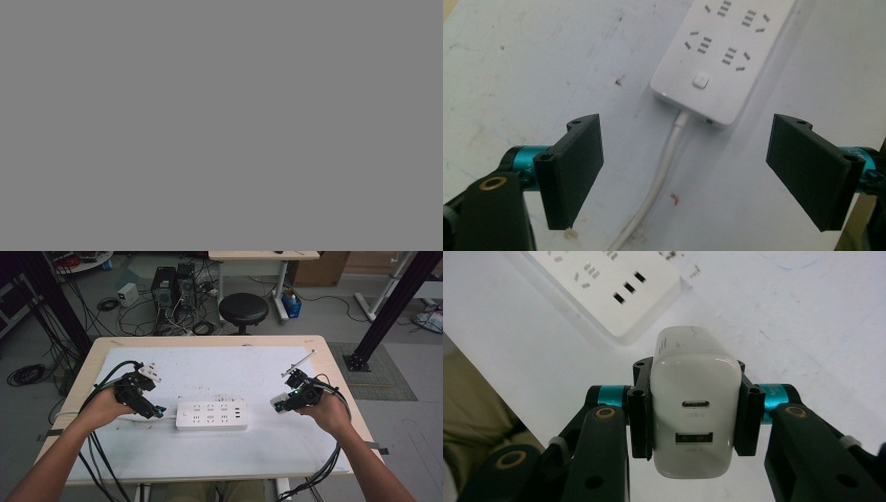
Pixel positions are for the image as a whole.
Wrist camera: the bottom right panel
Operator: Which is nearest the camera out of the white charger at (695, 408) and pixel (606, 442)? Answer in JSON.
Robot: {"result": "pixel (606, 442)"}
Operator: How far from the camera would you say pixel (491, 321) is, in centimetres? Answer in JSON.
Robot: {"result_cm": 25.3}
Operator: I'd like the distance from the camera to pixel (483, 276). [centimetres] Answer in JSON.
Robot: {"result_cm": 26.0}
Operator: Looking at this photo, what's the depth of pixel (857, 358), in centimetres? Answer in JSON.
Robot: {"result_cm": 21.3}
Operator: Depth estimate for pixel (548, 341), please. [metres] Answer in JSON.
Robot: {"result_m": 0.244}
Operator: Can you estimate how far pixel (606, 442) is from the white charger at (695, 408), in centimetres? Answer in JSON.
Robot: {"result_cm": 3.6}
